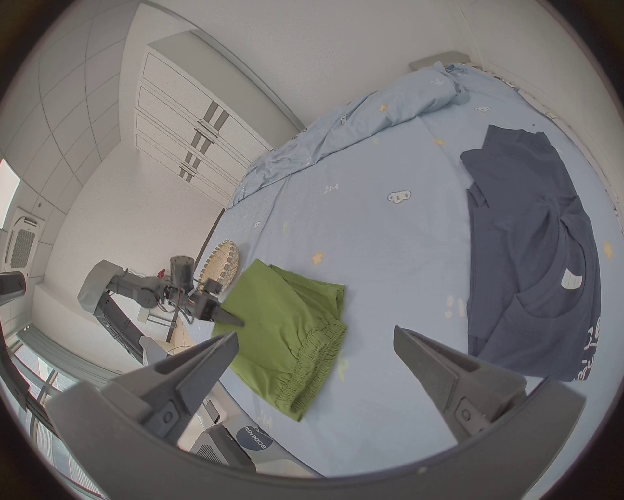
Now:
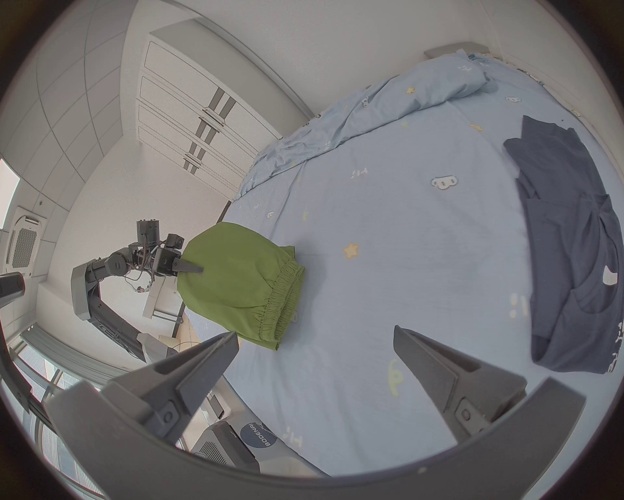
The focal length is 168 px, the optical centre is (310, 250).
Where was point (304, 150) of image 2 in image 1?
[289, 165]
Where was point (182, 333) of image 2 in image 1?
[176, 338]
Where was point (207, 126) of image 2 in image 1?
[202, 137]
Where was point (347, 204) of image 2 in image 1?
[318, 217]
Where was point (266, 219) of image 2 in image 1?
[253, 228]
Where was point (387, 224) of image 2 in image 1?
[347, 235]
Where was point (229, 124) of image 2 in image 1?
[223, 136]
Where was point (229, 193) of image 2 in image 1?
[224, 201]
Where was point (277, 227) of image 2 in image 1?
[261, 236]
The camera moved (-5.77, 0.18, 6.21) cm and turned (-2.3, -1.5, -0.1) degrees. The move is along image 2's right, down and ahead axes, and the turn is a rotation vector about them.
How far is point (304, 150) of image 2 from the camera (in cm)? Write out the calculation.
In image 1: (289, 165)
Lens distortion: too large to triangulate
Depth by eye ≈ 70.3 cm
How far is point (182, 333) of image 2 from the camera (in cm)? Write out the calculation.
In image 1: (176, 338)
Lens distortion: too large to triangulate
Depth by eye ≈ 242.5 cm
